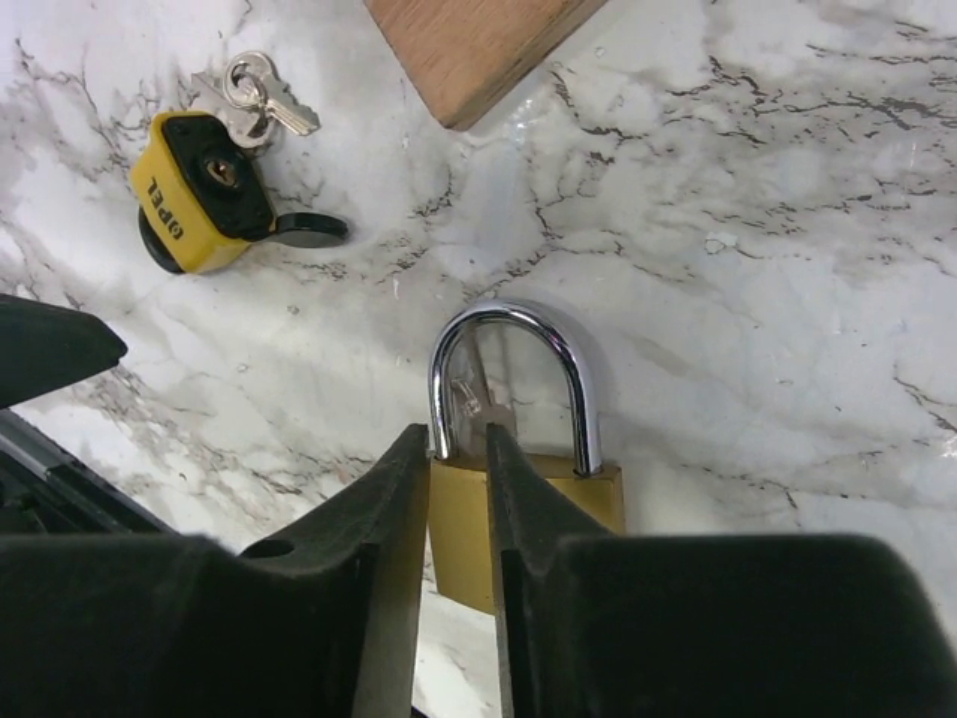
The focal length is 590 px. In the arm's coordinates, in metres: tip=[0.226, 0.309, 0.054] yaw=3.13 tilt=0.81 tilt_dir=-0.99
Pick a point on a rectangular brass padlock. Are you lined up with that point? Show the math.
Rectangular brass padlock: at (456, 494)
Spot straight below the gripper: (528, 399)
Gap right in the image: about -0.017 m
Gap up in the image: about -0.029 m
Image right, in the arm's axes = (cos(yaw), sin(yaw)) = (cos(3.13), sin(3.13)) = (-1.000, 0.012)
Image up, in the arm's axes = (-sin(yaw), cos(yaw)) = (-0.012, -1.000)
Move = gap right * image right + gap up * image up = -0.017 * (-1.000, 0.012) + (-0.029) * (-0.012, -1.000) = (0.017, 0.029) m
Goal = tip + move = (0.226, 0.309) + (0.017, 0.029) = (0.243, 0.338) m
Length of the move = sqrt(0.017^2 + 0.029^2) = 0.034 m
Lined up (within 0.02 m)? 0.034 >= 0.02, so no
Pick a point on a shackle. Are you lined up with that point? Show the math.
Shackle: at (519, 313)
Spot straight below the gripper: (528, 399)
Gap right in the image: about 0.001 m
Gap up in the image: about 0.028 m
Image right, in the arm's axes = (cos(yaw), sin(yaw)) = (cos(3.13), sin(3.13)) = (-1.000, 0.012)
Image up, in the arm's axes = (-sin(yaw), cos(yaw)) = (-0.012, -1.000)
Move = gap right * image right + gap up * image up = 0.001 * (-1.000, 0.012) + 0.028 * (-0.012, -1.000) = (-0.001, -0.028) m
Goal = tip + move = (0.226, 0.309) + (-0.001, -0.028) = (0.225, 0.281) m
Length of the move = sqrt((-0.001)^2 + (-0.028)^2) = 0.028 m
Lined up (within 0.02 m)? 0.028 >= 0.02, so no
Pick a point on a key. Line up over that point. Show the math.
Key: at (250, 81)
Spot straight below the gripper: (528, 399)
Gap right in the image: about -0.104 m
Gap up in the image: about 0.104 m
Image right, in the arm's axes = (cos(yaw), sin(yaw)) = (cos(3.13), sin(3.13)) = (-1.000, 0.012)
Image up, in the arm's axes = (-sin(yaw), cos(yaw)) = (-0.012, -1.000)
Move = gap right * image right + gap up * image up = -0.104 * (-1.000, 0.012) + 0.104 * (-0.012, -1.000) = (0.103, -0.105) m
Goal = tip + move = (0.226, 0.309) + (0.103, -0.105) = (0.329, 0.204) m
Length of the move = sqrt(0.103^2 + (-0.105)^2) = 0.147 m
Lined up to begin with (within 0.02 m)? 0.147 >= 0.02, so no
